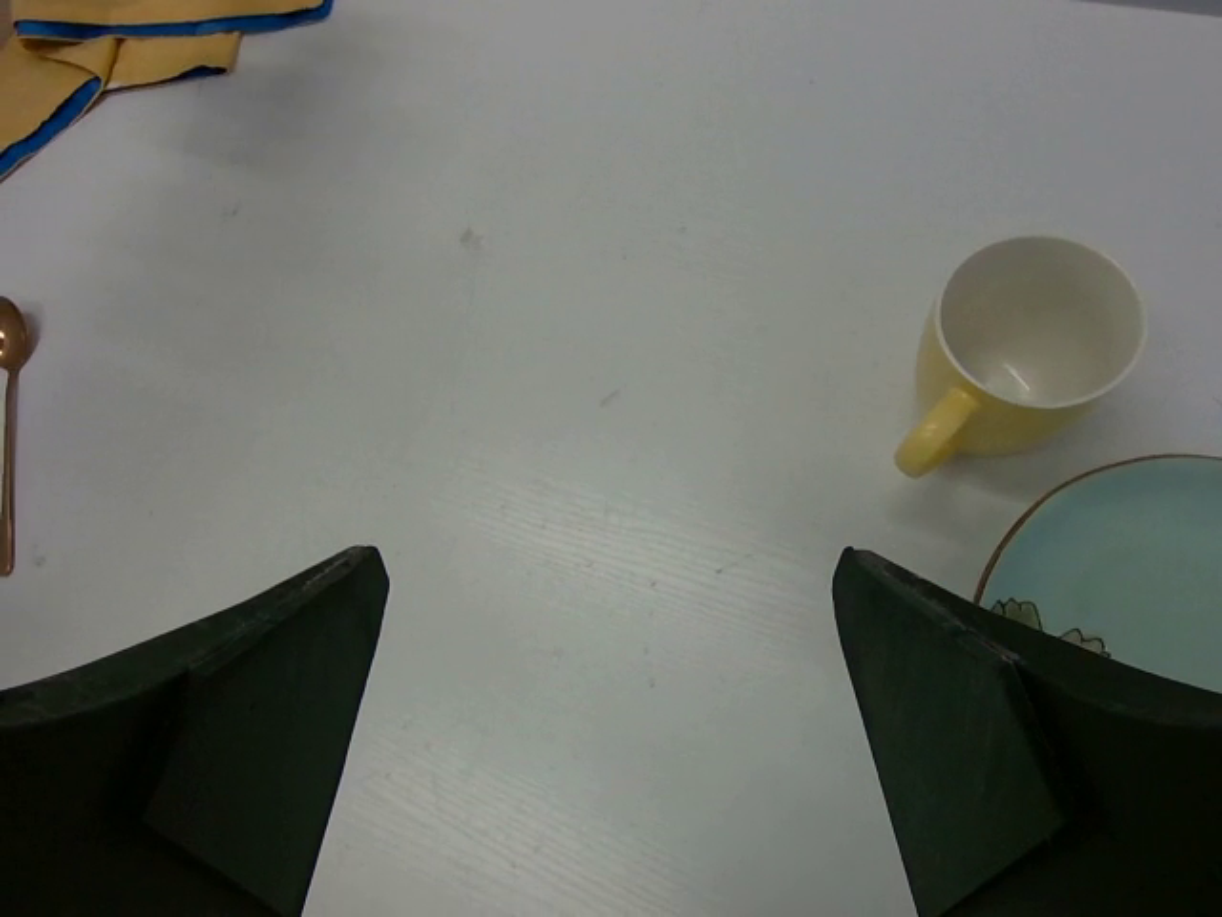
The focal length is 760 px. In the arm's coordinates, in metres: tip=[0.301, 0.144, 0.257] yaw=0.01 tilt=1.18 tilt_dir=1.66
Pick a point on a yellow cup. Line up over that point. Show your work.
Yellow cup: pixel (1032, 344)
Where the gripper would land: (709, 646)
Gap right in the image ~ 0.159 m
Gap up in the image ~ 0.129 m
Image right, in the arm's axes = (cos(yaw), sin(yaw)) = (cos(0.01), sin(0.01)) = (1.000, 0.010)
Image up, in the arm's axes = (-sin(yaw), cos(yaw)) = (-0.010, 1.000)
Move = gap right * image right + gap up * image up = 0.159 * (1.000, 0.010) + 0.129 * (-0.010, 1.000) = (0.158, 0.131) m
Target = tip + move = (0.301, 0.144) + (0.158, 0.131) = (0.459, 0.275) m
Length of the move = sqrt(0.158**2 + 0.131**2) = 0.205 m
Lined up to begin with (within 0.02 m)? 0.205 >= 0.02, so no
